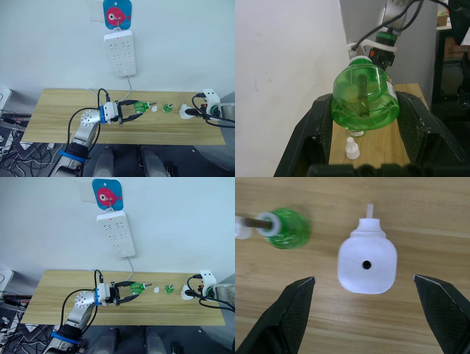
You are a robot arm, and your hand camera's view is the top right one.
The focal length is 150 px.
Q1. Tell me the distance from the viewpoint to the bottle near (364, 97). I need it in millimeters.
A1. 81 millimeters

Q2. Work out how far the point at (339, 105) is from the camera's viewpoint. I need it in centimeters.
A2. 9 centimeters

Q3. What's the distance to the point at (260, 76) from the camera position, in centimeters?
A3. 25 centimeters

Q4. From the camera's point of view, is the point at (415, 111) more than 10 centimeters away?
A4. No

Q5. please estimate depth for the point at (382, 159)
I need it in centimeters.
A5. 29 centimeters

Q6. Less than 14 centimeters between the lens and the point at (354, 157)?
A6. No

